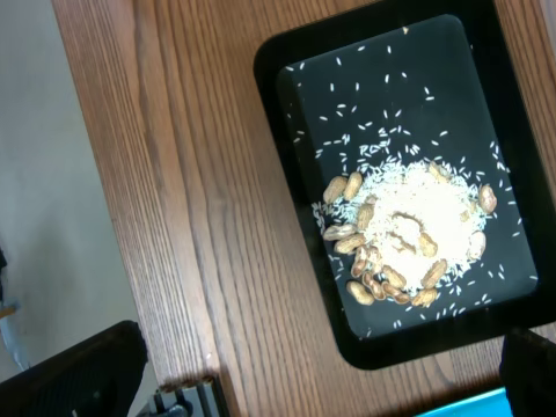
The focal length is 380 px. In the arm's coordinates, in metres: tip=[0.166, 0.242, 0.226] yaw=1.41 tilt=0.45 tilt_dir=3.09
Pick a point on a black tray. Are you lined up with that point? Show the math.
Black tray: at (451, 53)
Spot straight below the gripper: (336, 245)
Error right in the picture ≈ 0.096 m
Error up in the picture ≈ 0.163 m
Picture right, in the arm's axes = (cos(yaw), sin(yaw)) = (cos(1.41), sin(1.41)) = (0.160, 0.987)
Picture up, in the arm's axes = (-sin(yaw), cos(yaw)) = (-0.987, 0.160)
Move = error right · picture right + error up · picture up = 0.096 · (0.160, 0.987) + 0.163 · (-0.987, 0.160) = (-0.146, 0.121) m
New position = tip + move = (0.166, 0.242) + (-0.146, 0.121) = (0.020, 0.363) m
Length of the move = √((-0.146)² + 0.121²) = 0.190 m
Lined up (within 0.02 m)? 0.190 ≥ 0.02, so no
